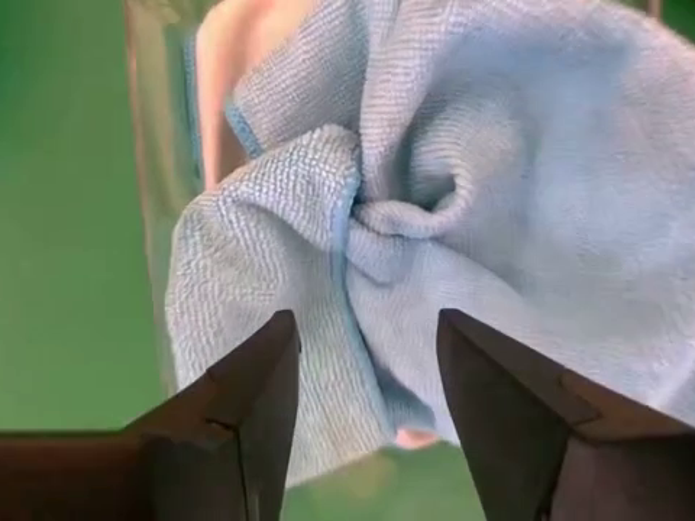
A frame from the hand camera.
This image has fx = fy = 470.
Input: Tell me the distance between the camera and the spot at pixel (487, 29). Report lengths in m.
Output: 0.134 meters.
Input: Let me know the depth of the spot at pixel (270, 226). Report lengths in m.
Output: 0.153 meters.
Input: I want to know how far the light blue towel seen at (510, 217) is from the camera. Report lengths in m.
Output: 0.166 meters.
